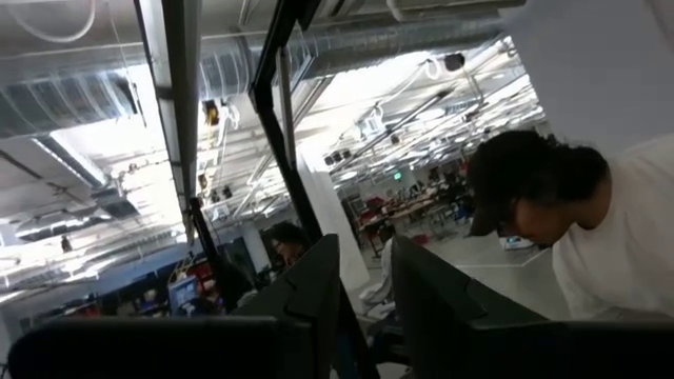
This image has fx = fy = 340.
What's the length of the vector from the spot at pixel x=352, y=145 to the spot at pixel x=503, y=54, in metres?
2.49 m
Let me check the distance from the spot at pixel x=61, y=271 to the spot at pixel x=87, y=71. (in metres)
4.07 m
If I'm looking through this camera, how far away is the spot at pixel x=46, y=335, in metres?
0.03 m
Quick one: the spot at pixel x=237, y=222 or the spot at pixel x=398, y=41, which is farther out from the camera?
the spot at pixel x=237, y=222
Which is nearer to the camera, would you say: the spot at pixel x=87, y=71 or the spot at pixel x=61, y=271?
the spot at pixel x=87, y=71
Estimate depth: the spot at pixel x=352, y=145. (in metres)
5.55 m
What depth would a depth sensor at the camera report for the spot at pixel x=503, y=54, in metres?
4.55 m
